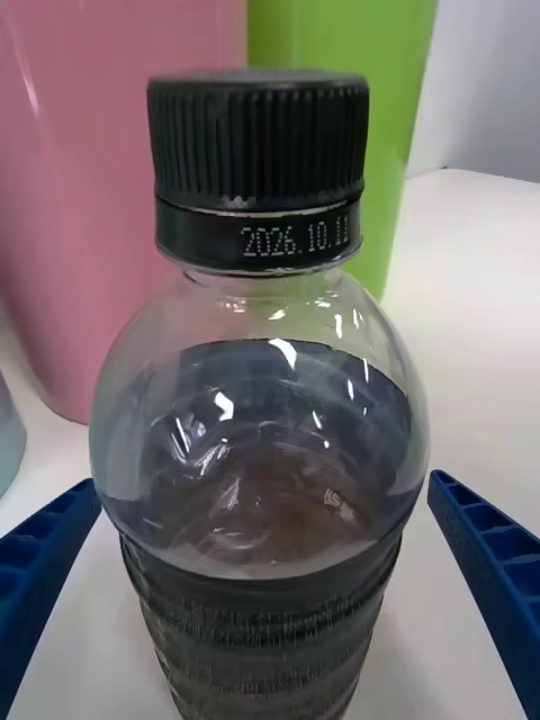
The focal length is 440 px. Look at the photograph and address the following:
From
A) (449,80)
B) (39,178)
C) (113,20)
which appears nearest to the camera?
(113,20)

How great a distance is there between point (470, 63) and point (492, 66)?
0.07 m

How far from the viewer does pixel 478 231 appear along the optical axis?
513 millimetres

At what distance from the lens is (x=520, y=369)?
29.7cm

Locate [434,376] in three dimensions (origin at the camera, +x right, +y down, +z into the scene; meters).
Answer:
(0.111, 0.009, 0.295)

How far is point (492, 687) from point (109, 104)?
247 mm

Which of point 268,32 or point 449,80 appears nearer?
point 268,32

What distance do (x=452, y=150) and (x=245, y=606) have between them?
2.741ft

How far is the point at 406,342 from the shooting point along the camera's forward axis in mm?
331

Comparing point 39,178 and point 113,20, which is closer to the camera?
point 113,20

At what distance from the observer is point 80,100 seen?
15.6cm

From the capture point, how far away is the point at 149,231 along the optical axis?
189 millimetres

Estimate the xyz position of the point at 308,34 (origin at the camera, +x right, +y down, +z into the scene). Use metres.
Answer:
(0.021, -0.174, 0.232)

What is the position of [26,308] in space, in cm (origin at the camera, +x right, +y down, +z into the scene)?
(-11.9, -2.6, 21.6)

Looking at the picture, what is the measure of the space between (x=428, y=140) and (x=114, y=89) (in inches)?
25.69

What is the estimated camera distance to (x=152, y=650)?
0.541 ft

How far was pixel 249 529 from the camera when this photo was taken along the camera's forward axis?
0.242ft

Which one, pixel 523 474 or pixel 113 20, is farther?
pixel 523 474

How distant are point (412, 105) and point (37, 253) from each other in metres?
0.24

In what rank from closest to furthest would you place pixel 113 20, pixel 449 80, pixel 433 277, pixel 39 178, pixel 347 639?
pixel 347 639, pixel 113 20, pixel 39 178, pixel 433 277, pixel 449 80

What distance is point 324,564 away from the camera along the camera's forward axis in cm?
7.6

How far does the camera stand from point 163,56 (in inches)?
6.21

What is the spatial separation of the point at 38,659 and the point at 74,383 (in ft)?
0.42
